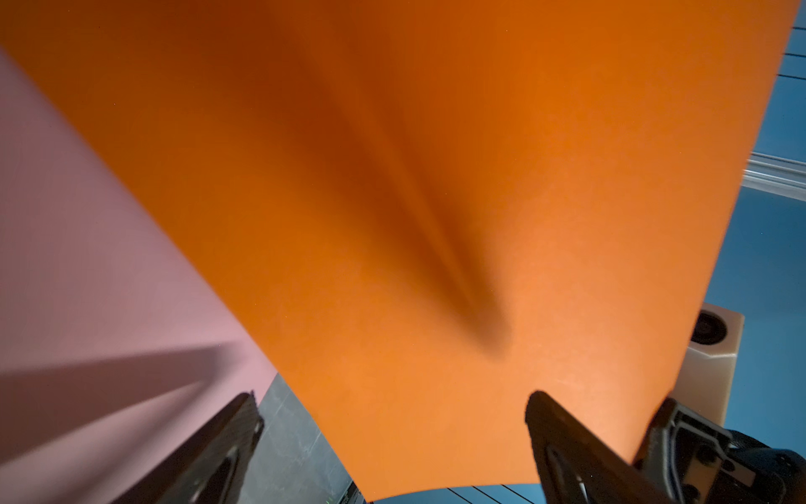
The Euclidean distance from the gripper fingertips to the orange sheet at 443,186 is 3 inches.
